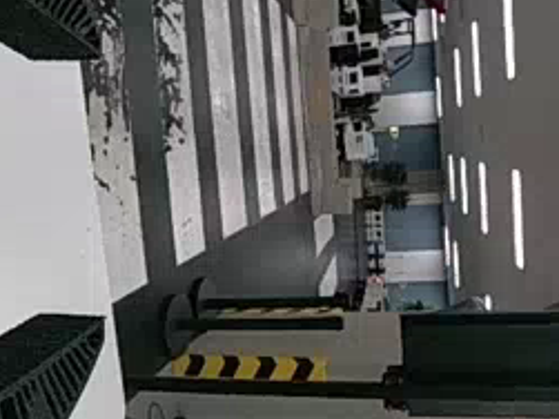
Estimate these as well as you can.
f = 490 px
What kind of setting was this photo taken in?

a large indoor hall

hey which is further back, point (x=468, y=166) or point (x=152, y=223)

point (x=468, y=166)

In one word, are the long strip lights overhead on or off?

on

Range to the dark panel near (x=524, y=366)? Give it in m. A rough figure will do.

1.5

What's the distance from my viewpoint to point (x=243, y=163)? Give it in m. A rough figure will do.

3.9

Where along the depth axis is point (x=466, y=7), counting from the camera? Give it in m. A rough figure will do.

8.5

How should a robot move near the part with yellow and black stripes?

slowly, without bumping it

